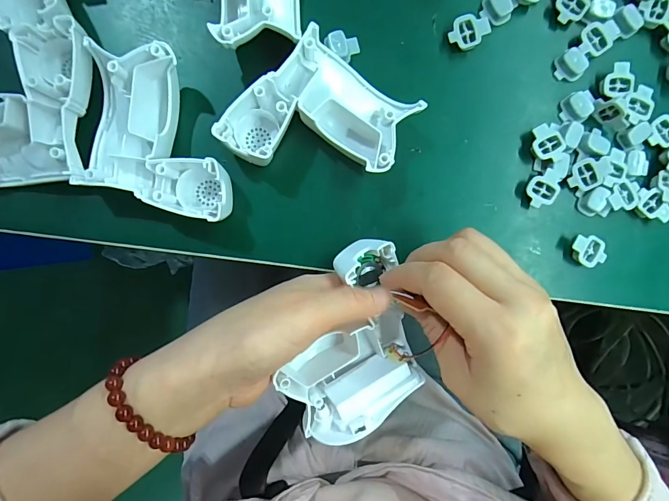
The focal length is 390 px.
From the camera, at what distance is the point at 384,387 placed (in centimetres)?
24.8

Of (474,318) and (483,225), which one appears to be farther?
(483,225)

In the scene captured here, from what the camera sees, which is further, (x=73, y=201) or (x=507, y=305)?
(x=73, y=201)

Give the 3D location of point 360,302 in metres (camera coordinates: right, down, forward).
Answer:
(0.015, 0.030, 0.222)

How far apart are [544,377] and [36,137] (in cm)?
32.5

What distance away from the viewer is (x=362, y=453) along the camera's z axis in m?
0.315

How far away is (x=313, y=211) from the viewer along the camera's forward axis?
27.5 cm

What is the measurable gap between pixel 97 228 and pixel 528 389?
29.0 cm

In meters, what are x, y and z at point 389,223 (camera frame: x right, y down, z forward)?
(0.039, -0.019, 0.278)

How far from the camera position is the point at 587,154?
28.0cm

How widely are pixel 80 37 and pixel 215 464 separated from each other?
37.0 cm

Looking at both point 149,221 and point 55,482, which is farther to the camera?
point 149,221

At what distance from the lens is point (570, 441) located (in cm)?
21.8

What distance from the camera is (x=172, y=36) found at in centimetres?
27.3

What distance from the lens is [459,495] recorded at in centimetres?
21.9

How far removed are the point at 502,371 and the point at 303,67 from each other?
218 mm

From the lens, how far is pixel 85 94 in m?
0.254

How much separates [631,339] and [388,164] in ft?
3.622

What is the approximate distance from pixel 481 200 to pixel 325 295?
14.4 centimetres

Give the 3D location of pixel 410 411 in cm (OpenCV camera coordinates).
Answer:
(7.1, 15.0, 36.2)

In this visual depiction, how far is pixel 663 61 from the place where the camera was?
284 millimetres
